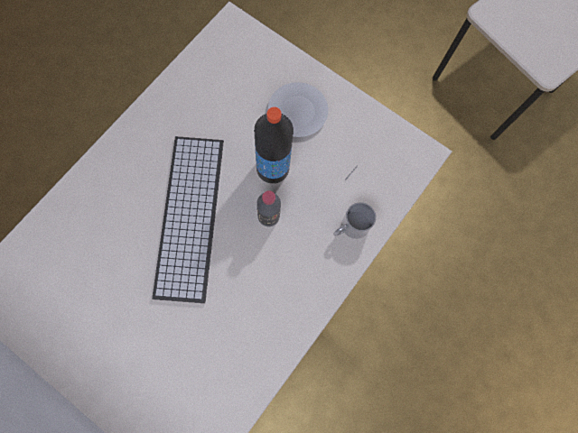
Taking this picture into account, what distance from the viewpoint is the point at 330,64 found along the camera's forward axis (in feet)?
7.78

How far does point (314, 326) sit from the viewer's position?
1.24m

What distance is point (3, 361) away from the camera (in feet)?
3.60

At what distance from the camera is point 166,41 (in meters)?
2.37

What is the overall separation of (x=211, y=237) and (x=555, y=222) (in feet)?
5.34

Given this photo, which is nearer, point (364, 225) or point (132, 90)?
point (364, 225)

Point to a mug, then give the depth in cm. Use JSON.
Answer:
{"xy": [358, 220], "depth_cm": 131.5}

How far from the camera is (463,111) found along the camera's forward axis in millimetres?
2332

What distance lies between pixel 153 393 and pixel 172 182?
0.52 meters

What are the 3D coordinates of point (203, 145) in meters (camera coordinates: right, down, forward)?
(-0.226, -0.188, 1.341)

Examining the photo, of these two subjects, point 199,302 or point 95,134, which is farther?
point 95,134

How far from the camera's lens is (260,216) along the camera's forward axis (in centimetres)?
123.7

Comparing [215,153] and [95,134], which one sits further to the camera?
[95,134]

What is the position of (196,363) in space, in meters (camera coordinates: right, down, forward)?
(-0.221, 0.352, 1.206)

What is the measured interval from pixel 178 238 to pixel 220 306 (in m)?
0.20

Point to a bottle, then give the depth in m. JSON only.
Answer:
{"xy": [273, 145], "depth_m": 1.109}

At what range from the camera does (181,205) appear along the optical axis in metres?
1.29

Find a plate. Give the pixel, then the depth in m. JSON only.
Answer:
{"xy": [301, 106], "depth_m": 1.398}

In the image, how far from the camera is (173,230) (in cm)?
127.5

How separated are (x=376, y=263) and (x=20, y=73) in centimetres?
181.3
